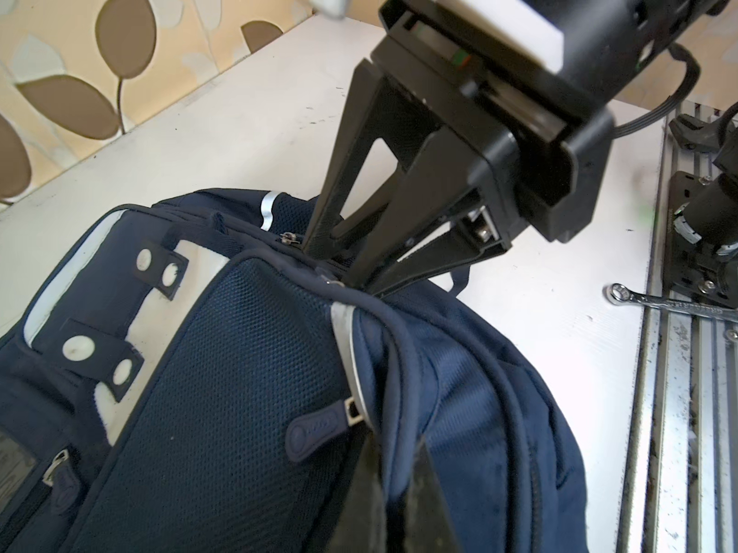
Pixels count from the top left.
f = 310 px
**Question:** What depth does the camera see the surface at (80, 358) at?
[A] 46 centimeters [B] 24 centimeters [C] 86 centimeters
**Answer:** B

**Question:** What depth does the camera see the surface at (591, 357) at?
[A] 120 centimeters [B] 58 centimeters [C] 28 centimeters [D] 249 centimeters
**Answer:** C

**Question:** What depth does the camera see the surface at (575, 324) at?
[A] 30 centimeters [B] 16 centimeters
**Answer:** A

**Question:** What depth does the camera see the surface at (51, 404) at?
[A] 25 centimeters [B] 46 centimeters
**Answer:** A

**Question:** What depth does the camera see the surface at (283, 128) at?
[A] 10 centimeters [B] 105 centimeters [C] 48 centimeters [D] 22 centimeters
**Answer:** C

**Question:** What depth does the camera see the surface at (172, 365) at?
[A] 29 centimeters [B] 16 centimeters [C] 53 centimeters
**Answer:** B

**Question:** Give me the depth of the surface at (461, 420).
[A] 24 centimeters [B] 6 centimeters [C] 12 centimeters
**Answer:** C

